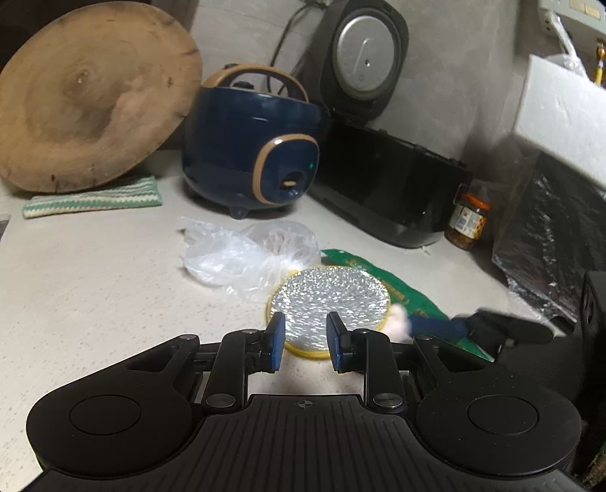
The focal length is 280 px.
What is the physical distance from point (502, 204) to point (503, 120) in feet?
0.836

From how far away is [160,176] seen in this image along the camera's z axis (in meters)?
0.458

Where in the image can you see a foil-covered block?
(553, 245)

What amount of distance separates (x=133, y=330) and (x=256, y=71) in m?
0.365

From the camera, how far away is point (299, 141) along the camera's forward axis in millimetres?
347

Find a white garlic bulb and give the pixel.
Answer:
(400,326)

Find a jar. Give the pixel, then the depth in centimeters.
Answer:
(468,221), 52.0 centimeters

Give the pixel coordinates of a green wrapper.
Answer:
[379,272]

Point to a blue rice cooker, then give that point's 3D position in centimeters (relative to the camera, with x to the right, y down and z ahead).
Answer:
(250,151), at (-6.4, -12.2, 33.0)

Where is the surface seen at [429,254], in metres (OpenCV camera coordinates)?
(0.228, 0.007, 0.473)

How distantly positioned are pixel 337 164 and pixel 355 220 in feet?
0.341

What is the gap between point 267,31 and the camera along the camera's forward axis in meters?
0.437

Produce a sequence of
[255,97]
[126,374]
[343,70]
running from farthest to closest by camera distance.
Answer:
1. [343,70]
2. [255,97]
3. [126,374]

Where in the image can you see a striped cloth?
(91, 196)

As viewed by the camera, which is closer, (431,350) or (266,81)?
(431,350)

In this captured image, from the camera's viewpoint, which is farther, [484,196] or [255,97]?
[484,196]

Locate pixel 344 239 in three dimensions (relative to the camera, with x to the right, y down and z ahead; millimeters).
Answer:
(64, -16, 430)

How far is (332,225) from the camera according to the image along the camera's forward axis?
46.7 centimetres

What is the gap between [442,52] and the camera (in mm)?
529

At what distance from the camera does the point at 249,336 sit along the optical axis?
0.106 meters

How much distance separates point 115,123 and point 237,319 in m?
0.343

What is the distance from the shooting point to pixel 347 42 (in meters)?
0.459

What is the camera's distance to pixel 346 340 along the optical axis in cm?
11.2
